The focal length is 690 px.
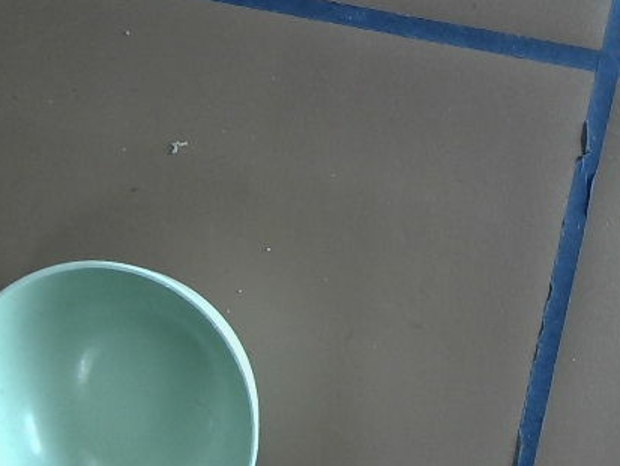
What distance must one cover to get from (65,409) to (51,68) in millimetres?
164

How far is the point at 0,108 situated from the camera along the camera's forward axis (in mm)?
351

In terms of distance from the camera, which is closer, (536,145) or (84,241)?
(536,145)

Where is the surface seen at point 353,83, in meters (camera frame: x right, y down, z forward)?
(0.021, -0.071, 0.326)

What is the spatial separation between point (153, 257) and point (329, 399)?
0.360 feet

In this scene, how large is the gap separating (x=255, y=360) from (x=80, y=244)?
104 mm

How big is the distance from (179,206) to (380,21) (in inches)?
5.17

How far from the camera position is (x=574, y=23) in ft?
1.017

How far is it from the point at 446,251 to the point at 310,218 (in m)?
0.067

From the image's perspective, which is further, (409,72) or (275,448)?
(275,448)

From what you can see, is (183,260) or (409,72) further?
(183,260)

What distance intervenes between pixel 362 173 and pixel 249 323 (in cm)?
9.1

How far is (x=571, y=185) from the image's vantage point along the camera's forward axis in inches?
12.43

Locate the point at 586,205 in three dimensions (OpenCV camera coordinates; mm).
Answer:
(129, -13, 315)

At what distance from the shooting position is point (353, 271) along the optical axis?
0.333m

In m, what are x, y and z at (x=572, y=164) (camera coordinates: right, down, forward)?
(0.122, -0.032, 0.315)

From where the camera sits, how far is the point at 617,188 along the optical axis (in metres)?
0.313

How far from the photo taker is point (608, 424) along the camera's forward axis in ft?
1.054

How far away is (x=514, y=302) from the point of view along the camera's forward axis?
12.73 inches

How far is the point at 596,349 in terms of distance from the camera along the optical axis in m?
0.320

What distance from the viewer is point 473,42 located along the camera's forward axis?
0.317 m
